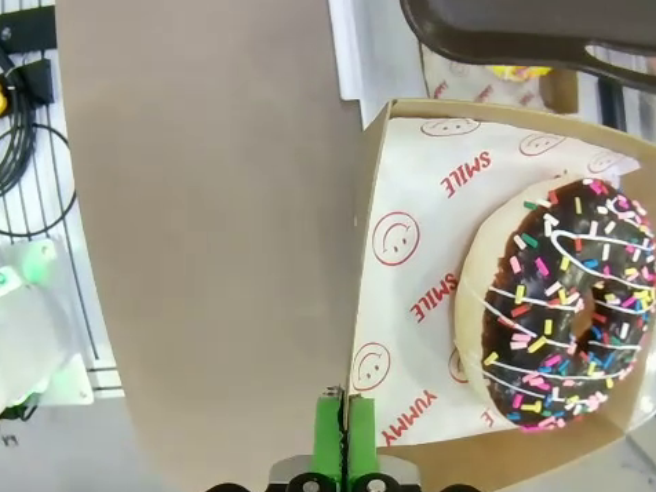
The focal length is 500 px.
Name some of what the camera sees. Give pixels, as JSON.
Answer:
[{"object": "cardboard box", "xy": [427, 302]}]

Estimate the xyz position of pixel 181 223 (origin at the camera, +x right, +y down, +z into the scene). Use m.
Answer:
(-0.134, -0.021, 0.446)

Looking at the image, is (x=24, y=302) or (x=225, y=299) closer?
(x=225, y=299)

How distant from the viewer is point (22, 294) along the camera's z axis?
1.833 ft

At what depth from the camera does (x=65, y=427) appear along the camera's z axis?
4.697 ft

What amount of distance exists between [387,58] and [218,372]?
33.8 cm

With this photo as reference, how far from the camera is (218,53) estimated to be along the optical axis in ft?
1.36

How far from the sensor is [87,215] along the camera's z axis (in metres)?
0.44

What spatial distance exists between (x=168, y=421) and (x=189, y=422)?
0.075 ft

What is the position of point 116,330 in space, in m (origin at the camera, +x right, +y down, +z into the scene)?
(-0.212, 0.082, 0.466)

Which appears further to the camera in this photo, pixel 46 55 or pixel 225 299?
pixel 46 55

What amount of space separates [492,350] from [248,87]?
0.34 m

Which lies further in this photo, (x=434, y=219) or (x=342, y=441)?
(x=434, y=219)

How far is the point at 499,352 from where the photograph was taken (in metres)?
0.15

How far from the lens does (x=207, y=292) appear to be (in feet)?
1.51

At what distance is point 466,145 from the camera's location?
16.4 cm

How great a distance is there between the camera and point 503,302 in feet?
0.50

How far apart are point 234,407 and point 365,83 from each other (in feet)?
1.11
